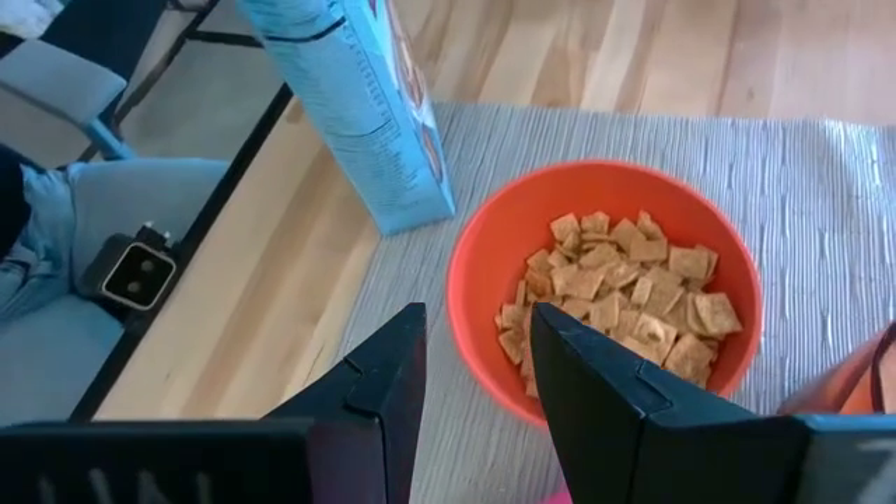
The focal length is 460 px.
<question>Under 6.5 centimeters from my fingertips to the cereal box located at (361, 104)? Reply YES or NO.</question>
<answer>NO.</answer>
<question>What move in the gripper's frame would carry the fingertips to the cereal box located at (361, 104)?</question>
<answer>5.2 centimeters left, 4.6 centimeters up, 13.6 centimeters forward.</answer>
